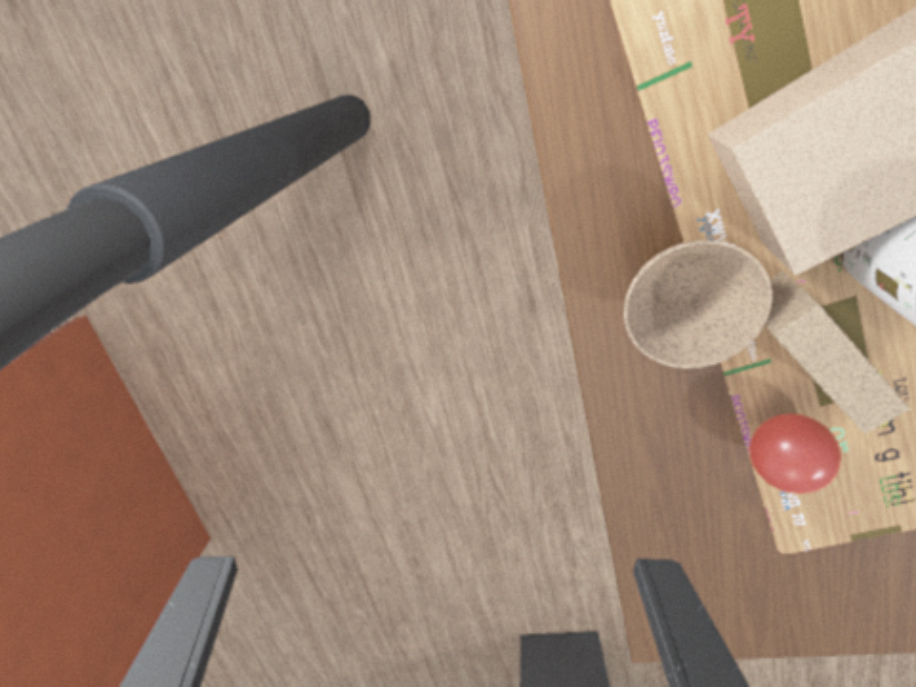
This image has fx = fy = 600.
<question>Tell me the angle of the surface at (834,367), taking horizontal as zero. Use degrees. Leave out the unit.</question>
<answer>0</answer>
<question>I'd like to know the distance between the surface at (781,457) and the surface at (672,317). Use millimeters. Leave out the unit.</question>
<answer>142</answer>
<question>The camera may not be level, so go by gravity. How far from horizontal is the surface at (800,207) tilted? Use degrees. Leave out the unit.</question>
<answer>0</answer>
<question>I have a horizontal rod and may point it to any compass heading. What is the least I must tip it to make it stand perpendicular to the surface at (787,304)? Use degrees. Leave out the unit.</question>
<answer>0</answer>
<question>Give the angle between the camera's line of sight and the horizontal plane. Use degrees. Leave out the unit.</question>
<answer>62</answer>
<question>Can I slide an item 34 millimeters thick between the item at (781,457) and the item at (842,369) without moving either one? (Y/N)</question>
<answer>N</answer>
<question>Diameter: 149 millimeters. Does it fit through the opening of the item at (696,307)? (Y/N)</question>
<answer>N</answer>
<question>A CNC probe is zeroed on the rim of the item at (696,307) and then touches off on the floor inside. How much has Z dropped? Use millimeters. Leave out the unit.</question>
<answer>53</answer>
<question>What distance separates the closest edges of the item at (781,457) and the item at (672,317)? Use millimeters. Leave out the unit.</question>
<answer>95</answer>
